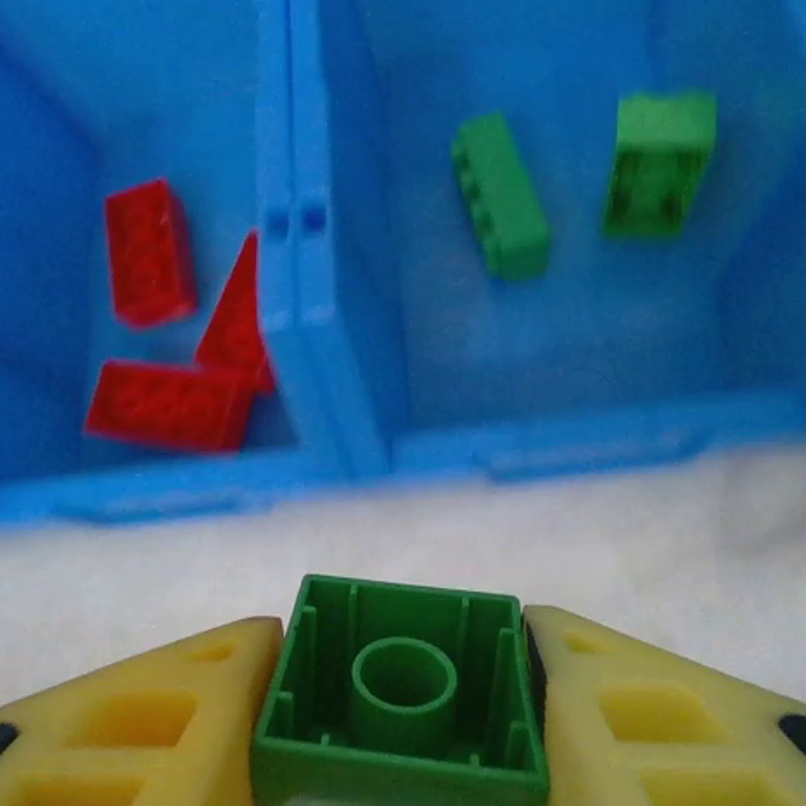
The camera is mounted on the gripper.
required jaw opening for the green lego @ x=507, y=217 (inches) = 1
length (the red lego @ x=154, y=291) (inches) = 3
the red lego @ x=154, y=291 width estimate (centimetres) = 4
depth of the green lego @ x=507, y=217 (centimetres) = 27
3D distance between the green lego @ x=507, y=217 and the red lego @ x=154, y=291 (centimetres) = 16
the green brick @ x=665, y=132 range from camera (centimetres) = 23
